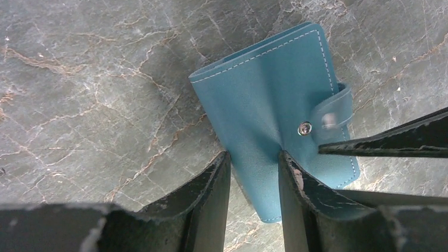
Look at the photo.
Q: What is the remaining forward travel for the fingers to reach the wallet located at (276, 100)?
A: 1.7 cm in the pointing direction.
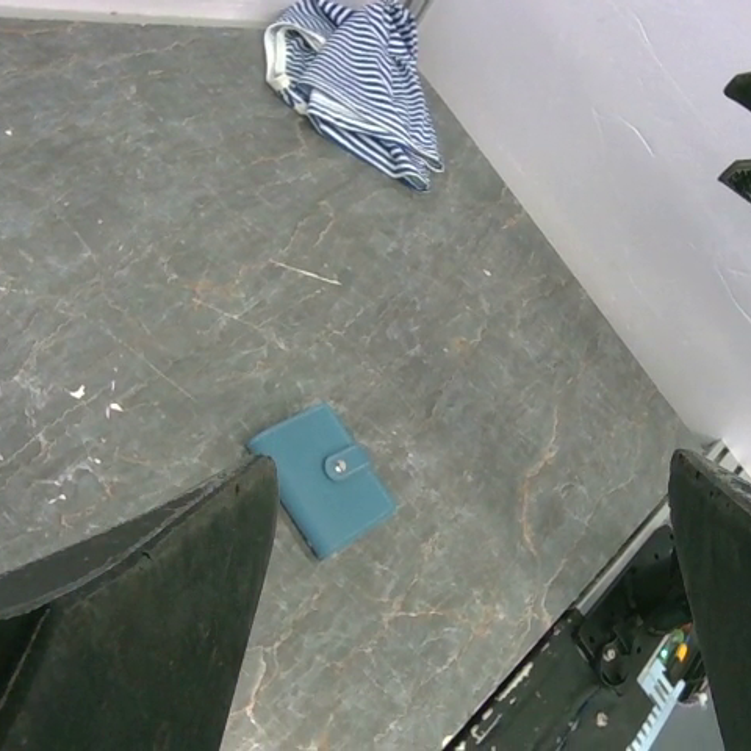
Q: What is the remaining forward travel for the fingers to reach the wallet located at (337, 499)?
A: 17.3 cm in the pointing direction.
